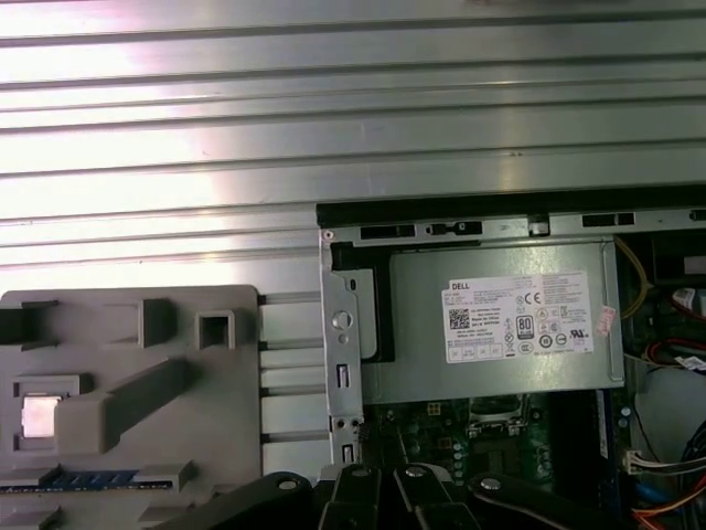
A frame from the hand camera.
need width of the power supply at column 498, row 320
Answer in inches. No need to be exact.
3 inches
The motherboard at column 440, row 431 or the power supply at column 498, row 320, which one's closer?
the power supply
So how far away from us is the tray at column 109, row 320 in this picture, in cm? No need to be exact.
37 centimeters
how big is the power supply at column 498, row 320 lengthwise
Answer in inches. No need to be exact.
4 inches
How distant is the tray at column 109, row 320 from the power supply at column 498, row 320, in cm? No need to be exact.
32 centimeters
